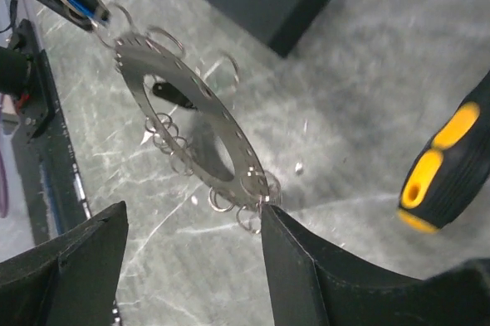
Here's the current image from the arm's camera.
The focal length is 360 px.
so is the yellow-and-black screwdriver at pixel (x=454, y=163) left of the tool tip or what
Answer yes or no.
No
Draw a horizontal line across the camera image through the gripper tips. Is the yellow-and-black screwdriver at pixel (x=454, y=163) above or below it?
In the camera image, the yellow-and-black screwdriver at pixel (x=454, y=163) is above the gripper tips.
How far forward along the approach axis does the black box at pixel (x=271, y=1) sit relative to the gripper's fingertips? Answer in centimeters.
Around 16.1 centimeters to go.
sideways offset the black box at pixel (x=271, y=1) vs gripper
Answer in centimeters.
That's 4.8 centimeters right.
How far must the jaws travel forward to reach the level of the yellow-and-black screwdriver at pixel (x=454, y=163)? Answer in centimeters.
2.6 centimeters more.
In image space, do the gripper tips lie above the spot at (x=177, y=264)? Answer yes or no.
Yes.
